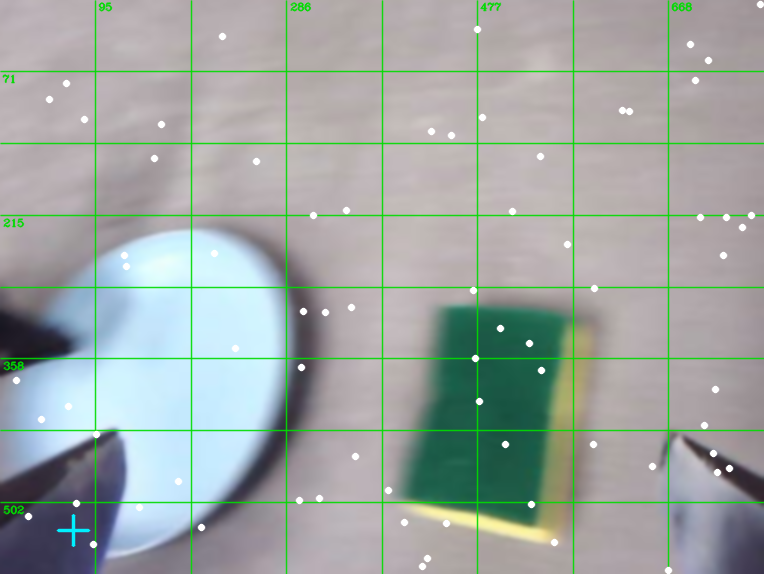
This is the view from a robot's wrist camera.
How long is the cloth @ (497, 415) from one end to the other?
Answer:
about 106 mm
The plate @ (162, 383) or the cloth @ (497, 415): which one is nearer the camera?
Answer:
the cloth
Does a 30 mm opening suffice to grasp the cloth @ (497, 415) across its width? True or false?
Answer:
false
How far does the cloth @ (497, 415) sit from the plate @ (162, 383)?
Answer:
about 225 mm
